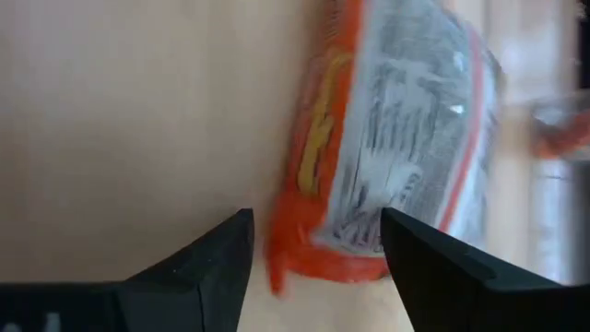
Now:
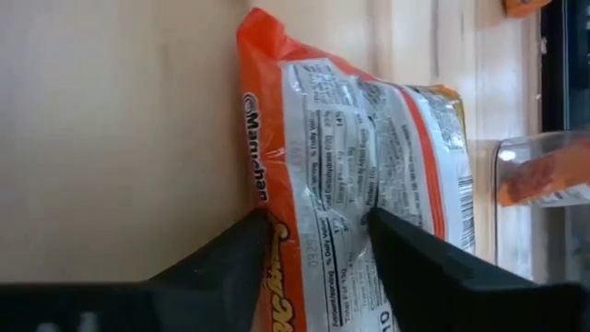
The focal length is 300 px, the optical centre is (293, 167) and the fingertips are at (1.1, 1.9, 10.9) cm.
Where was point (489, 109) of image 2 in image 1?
[528, 76]
